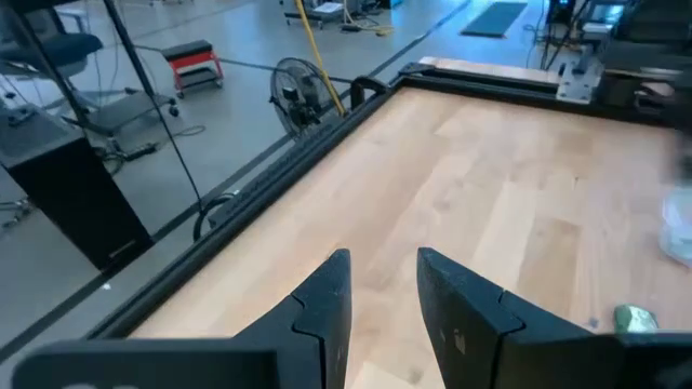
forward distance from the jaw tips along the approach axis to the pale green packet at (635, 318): 14.8 cm
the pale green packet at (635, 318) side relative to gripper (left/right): right
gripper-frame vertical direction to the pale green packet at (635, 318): down
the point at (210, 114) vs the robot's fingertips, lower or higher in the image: higher
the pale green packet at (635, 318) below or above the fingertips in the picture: below
